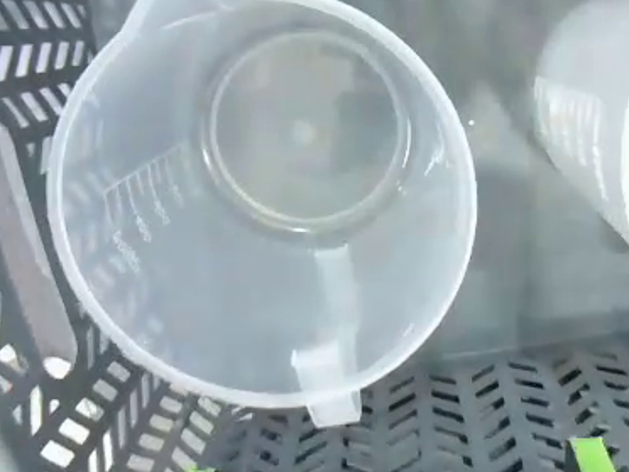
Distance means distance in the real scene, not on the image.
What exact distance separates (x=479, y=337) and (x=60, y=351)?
0.170 metres

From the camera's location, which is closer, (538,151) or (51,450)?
(51,450)

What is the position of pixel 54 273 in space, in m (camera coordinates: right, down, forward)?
(-0.086, 0.011, 0.192)

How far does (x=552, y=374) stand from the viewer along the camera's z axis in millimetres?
231

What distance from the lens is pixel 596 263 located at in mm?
241

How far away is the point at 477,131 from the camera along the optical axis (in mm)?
231

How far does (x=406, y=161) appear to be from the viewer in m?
0.235

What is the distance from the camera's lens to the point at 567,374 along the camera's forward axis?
23.0 cm

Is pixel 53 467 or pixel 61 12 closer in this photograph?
pixel 53 467

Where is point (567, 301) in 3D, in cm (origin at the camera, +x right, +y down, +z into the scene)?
(10.9, 2.7, 24.8)

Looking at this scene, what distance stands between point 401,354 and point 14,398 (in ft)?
0.365

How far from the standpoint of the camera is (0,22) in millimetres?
173

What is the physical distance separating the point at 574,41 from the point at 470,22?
4.7cm

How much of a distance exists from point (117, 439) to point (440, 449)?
11.8 cm

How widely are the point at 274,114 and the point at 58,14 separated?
0.093m

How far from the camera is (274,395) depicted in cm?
14.7

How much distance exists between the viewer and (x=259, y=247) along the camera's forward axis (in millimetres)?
231

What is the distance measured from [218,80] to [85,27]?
2.39 inches

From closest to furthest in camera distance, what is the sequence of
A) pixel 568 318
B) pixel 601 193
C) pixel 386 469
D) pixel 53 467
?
1. pixel 601 193
2. pixel 53 467
3. pixel 386 469
4. pixel 568 318

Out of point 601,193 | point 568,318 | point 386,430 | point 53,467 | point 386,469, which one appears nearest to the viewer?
point 601,193

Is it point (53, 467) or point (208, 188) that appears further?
point (208, 188)

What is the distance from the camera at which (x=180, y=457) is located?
0.232 metres

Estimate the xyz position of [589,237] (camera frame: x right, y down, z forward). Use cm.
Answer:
(11.4, -0.1, 23.9)
